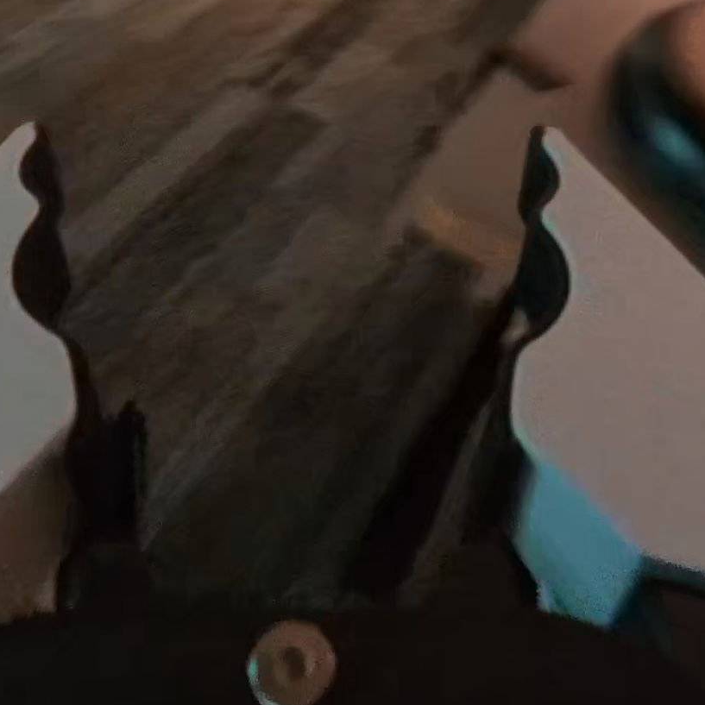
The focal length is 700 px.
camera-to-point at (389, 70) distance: 6 feet
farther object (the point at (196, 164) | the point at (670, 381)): the point at (196, 164)
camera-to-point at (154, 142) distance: 5 feet
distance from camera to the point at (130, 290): 4 feet
